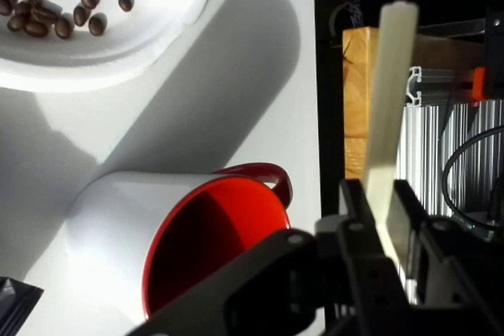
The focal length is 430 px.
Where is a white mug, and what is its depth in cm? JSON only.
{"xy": [129, 215], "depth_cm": 20.8}
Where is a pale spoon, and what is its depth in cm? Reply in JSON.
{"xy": [393, 71], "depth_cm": 14.4}
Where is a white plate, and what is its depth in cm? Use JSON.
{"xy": [53, 74], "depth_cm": 22.3}
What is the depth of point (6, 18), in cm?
22.4
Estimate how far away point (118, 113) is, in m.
0.272
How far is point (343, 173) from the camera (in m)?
0.445
